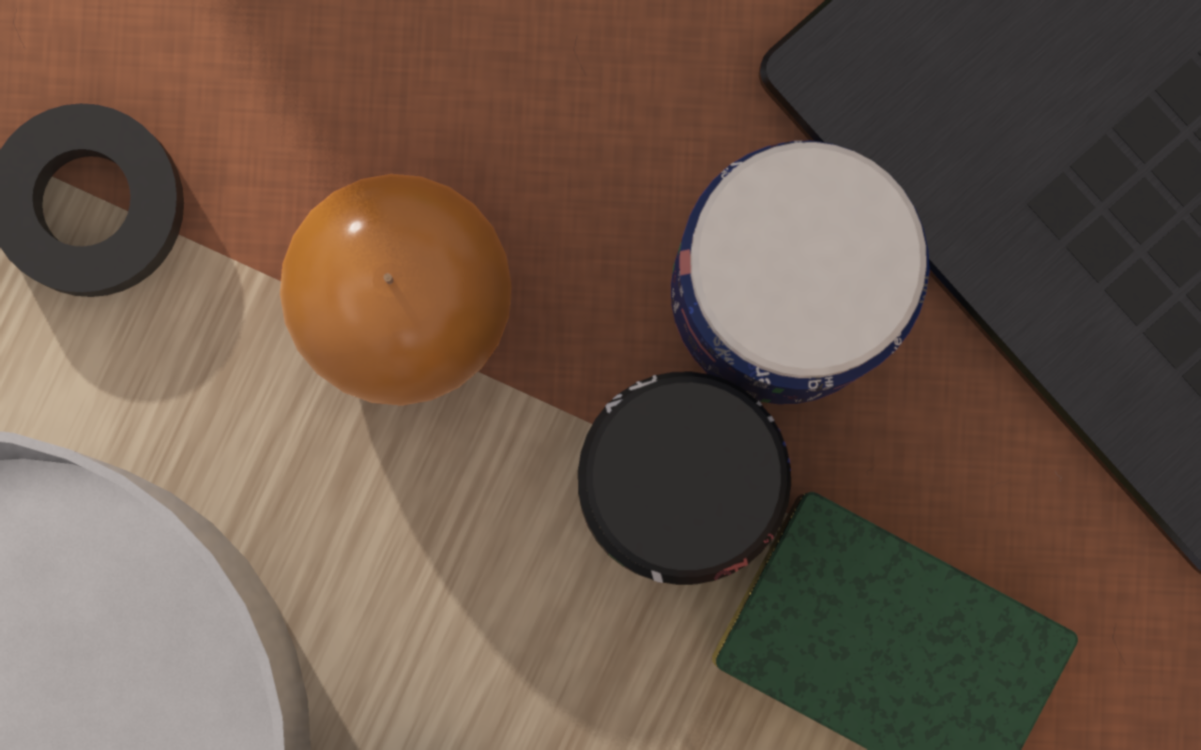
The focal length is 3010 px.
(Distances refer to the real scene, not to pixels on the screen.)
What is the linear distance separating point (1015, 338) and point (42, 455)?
31.7 cm

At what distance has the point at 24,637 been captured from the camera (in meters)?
0.99

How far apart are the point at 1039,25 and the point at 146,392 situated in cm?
31.9

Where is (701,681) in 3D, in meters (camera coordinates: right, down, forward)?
(0.033, 0.101, 0.994)

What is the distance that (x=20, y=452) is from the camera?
3.095 feet

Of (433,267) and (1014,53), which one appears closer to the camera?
(433,267)

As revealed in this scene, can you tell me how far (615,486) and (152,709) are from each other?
19.2 cm

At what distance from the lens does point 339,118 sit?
1005 millimetres

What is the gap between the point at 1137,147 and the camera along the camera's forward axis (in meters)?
0.99

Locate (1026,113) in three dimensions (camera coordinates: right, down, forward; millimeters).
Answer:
(140, -86, 994)

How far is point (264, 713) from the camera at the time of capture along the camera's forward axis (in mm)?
988

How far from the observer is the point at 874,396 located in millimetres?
1000

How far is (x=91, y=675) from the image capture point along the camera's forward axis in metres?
0.99

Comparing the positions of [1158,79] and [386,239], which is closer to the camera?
[386,239]

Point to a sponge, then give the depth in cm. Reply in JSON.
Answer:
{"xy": [889, 639], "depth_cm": 96.0}

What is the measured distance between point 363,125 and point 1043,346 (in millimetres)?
237

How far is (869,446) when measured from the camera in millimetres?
999
